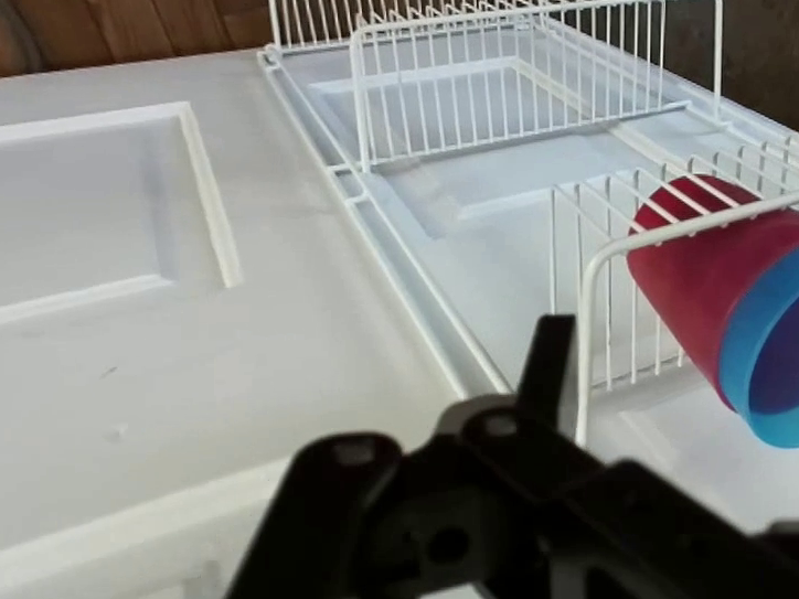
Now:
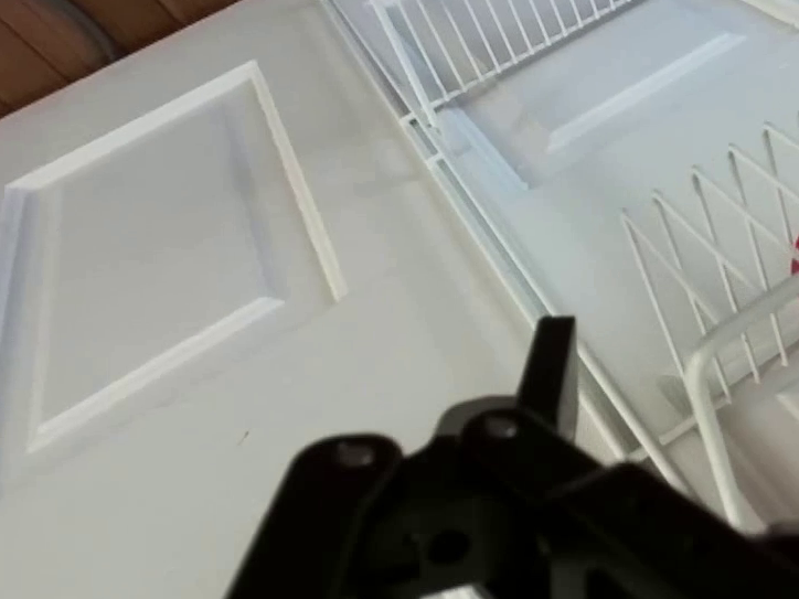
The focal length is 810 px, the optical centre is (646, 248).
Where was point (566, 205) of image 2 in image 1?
[466, 256]
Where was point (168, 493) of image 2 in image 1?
[11, 407]
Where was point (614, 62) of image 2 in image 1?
[528, 170]
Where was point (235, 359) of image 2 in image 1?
[112, 316]
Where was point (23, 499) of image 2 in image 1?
out of view
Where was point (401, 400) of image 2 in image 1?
[278, 367]
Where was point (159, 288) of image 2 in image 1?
[41, 252]
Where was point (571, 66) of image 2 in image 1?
[490, 165]
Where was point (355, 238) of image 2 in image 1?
[261, 246]
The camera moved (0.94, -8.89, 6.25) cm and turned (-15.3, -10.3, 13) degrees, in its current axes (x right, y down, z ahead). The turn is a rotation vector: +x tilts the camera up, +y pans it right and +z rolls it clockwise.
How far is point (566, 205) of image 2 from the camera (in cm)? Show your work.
Match in image 1: (466, 256)
Lens distortion: small
Corrected for the turn = (466, 256) rotated by (15.3, 10.3, -13) degrees = (593, 63)
Shift in y = 63 − 205 = -142 px
Pixels from centre = 63 − 248 = -185 px
Depth = (focal length × move down − pixels from centre × move ahead) ÷ shift = (810 × (-8.89) − (-185) × 6.25) ÷ (-142) = (-7200.9 − (-1156.25)) ÷ (-142) = -6044.65 ÷ (-142) = 42.6 cm
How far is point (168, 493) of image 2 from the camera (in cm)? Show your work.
Match in image 1: (11, 407)
Lens distortion: small
Corrected for the turn = (11, 407) rotated by (15.3, 10.3, -13) degrees = (255, 289)
Shift in y = 289 − 493 = -204 px
Pixels from centre = 289 − 248 = 41 px
Depth = (focal length × move down − pixels from centre × move ahead) ÷ shift = (810 × (-8.89) − 41 × 6.25) ÷ (-204) = (-7200.9 − 256.25) ÷ (-204) = -7457.15 ÷ (-204) = 36.6 cm
